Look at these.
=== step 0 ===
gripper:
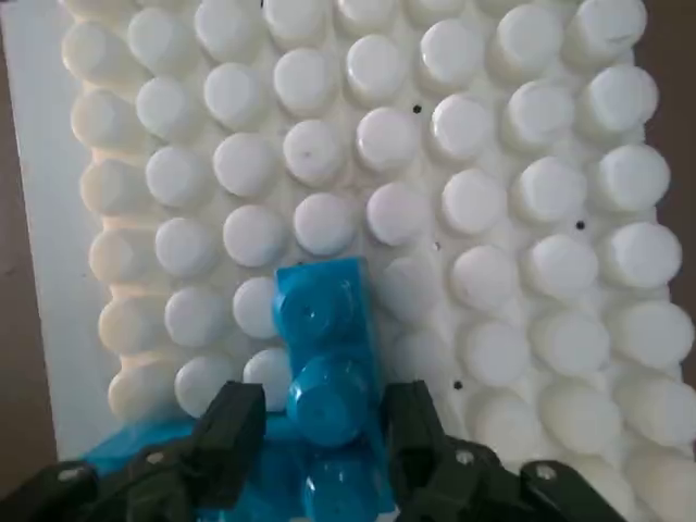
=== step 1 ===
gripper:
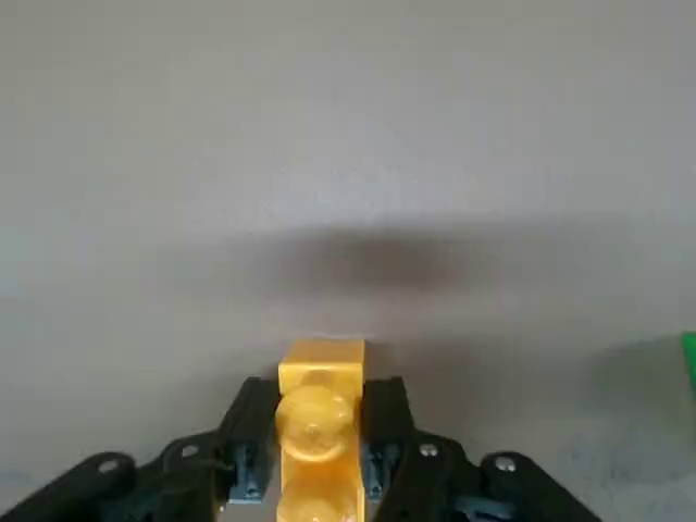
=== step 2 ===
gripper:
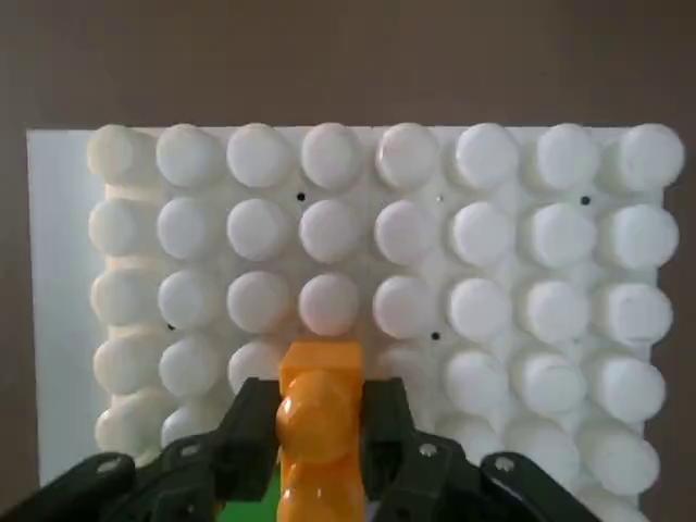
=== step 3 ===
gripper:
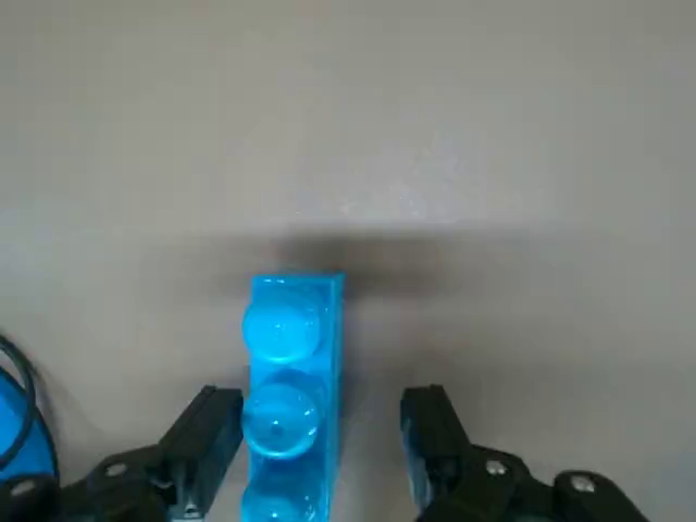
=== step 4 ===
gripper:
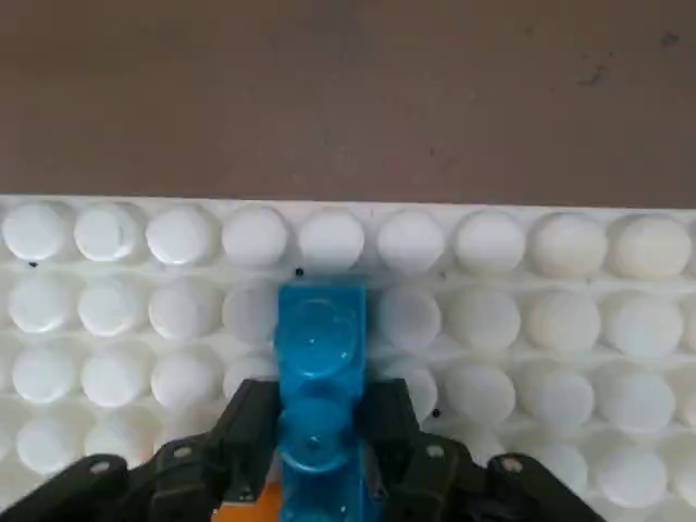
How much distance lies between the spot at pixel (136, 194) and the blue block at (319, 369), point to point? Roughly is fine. Approx. 14 centimetres
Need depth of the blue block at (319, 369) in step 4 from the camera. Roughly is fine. Approx. 13 centimetres
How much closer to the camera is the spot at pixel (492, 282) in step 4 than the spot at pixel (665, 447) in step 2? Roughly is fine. 4 centimetres
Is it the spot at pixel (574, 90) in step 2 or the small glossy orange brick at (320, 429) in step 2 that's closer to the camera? The small glossy orange brick at (320, 429) in step 2
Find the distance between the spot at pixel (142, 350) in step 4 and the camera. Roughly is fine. Approx. 18 centimetres
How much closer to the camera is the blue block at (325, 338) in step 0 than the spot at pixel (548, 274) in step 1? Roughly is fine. 3 centimetres
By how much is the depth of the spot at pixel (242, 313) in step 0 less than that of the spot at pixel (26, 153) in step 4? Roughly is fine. 3 centimetres
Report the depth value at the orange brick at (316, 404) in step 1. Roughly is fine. Approx. 12 centimetres
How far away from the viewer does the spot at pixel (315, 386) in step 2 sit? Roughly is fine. Approx. 12 centimetres
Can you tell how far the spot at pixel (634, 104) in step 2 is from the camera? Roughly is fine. Approx. 20 centimetres
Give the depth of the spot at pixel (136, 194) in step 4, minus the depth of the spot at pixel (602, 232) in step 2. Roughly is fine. 4 centimetres
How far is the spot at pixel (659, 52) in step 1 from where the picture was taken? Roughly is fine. Approx. 17 centimetres
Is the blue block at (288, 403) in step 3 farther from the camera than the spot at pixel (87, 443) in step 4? No
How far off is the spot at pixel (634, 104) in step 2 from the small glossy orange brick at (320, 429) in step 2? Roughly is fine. Approx. 20 centimetres
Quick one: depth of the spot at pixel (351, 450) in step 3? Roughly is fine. Approx. 19 centimetres
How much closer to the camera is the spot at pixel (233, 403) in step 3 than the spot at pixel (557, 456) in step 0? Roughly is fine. 5 centimetres
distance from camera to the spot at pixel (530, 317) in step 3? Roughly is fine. Approx. 18 centimetres
